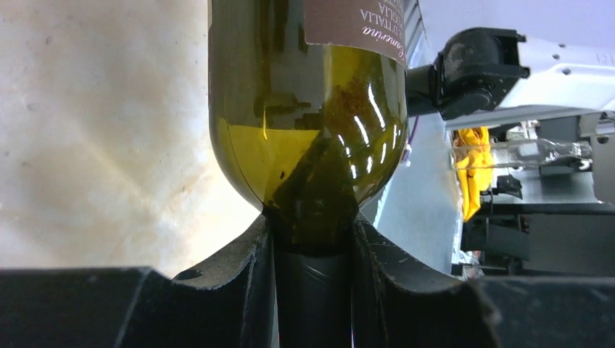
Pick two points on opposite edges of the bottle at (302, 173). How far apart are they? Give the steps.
Real span ≈ 6.0 cm
Edge pixels: (224, 173), (392, 173)
Span in pixels = 392 - 224 = 168 px
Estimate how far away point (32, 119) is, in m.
0.12
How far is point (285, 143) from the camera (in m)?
0.10
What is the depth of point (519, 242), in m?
3.22
